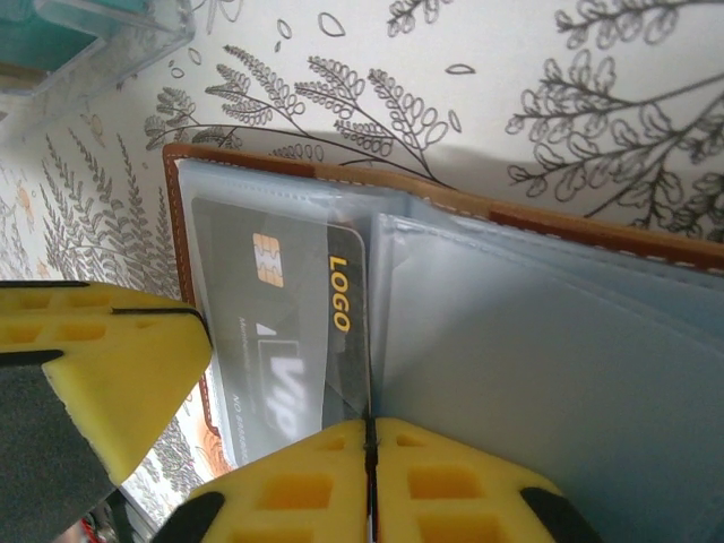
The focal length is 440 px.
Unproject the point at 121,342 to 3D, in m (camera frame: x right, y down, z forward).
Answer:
(-0.056, 0.016, 0.101)

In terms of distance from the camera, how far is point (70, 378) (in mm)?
90

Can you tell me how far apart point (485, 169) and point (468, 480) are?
0.05m

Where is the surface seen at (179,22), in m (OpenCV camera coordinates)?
(-0.048, -0.064, 0.113)

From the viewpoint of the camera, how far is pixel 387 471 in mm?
68

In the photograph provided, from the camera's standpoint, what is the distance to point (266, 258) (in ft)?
0.33

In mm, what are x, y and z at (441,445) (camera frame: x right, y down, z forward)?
(13, 30, 77)

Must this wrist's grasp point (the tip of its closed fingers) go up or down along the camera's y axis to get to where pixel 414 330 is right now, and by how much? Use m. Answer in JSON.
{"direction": "up", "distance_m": 0.025}

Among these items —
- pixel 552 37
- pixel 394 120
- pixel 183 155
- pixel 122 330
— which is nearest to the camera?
pixel 552 37

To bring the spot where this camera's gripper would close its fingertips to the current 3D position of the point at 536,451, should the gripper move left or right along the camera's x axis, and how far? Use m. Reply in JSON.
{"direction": "right", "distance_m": 0.027}

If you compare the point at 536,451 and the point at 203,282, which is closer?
the point at 536,451

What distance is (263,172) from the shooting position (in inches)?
3.75

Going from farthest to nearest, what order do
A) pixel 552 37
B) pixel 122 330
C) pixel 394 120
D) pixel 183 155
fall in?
pixel 183 155
pixel 122 330
pixel 394 120
pixel 552 37

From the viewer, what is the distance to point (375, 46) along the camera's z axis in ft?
0.26

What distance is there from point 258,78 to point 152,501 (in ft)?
0.88

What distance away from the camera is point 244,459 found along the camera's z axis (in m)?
0.14

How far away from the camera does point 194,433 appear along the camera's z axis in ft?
0.62

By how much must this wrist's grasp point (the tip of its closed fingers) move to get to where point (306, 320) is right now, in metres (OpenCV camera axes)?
(-0.014, -0.025, 0.003)

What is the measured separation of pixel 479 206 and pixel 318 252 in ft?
0.11

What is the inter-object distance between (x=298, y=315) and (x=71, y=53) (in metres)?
0.13

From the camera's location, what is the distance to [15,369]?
0.09 m

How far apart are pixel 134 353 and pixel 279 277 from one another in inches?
1.55

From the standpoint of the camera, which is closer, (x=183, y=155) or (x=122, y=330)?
(x=122, y=330)

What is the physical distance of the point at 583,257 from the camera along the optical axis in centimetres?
6.0

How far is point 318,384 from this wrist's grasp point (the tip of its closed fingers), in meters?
0.02

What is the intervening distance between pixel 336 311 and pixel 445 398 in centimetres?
2.7

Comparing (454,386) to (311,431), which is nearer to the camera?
(454,386)
